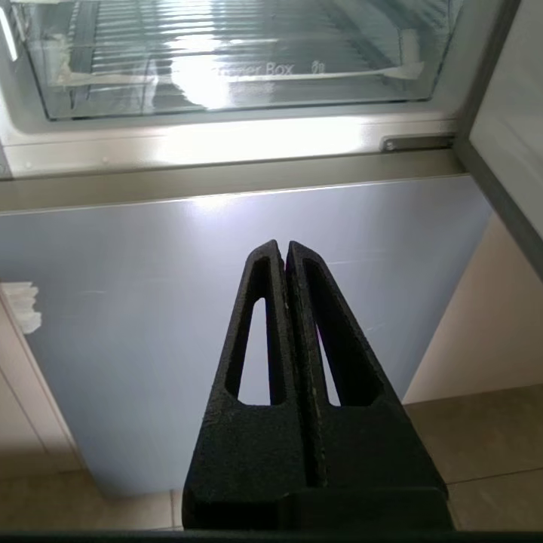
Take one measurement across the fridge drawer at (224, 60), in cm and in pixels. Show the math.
Actual span ≈ 44.1 cm
Edges: (30, 60), (443, 60)
Span in pixels = 443 − 30 = 413 px
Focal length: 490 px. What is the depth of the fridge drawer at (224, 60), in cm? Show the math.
Depth = focal length × actual span / span in pixels = 490 × 44.1 / 413 = 52.3 cm
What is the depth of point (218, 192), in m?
0.538
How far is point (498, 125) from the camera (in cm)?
49.9
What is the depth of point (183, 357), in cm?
72.5
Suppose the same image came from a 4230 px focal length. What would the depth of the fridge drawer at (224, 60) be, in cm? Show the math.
Depth = focal length × actual span / span in pixels = 4230 × 44.1 / 413 = 451.7 cm
